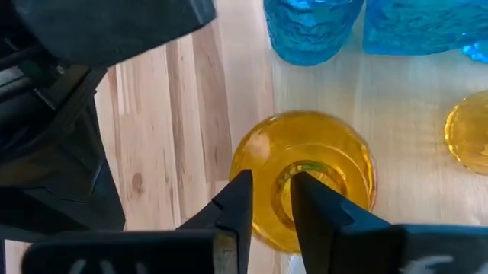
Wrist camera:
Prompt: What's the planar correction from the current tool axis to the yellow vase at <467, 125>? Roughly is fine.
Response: 13 cm to the right / 1 cm up

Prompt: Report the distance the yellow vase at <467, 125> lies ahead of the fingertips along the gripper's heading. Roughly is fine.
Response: 6 cm

